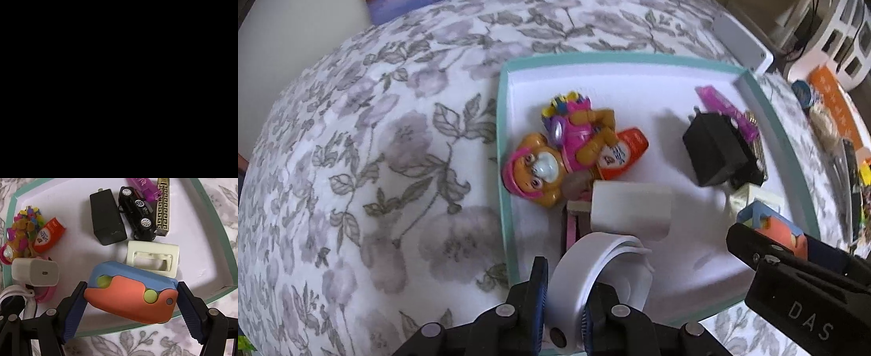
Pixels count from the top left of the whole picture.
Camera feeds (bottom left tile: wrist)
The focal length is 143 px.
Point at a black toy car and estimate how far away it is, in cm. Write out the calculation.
Position in the image: (136, 212)
Endpoints: (126, 219), (148, 208)
Size in the image = sqrt((148 - 126)^2 + (219 - 208)^2) = 25 px
Real size: about 2.6 cm
Depth = focal length * real size / size in the image = 143 * 2.6 / 25 = 14.9 cm
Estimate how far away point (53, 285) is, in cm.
13.3
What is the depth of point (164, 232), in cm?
15.3
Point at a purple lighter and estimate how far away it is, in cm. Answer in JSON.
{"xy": [140, 182], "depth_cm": 16.5}
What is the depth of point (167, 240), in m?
0.166
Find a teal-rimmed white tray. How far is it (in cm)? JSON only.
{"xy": [193, 214], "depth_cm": 17.3}
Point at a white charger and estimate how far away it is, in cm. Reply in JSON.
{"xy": [35, 271], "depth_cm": 11.1}
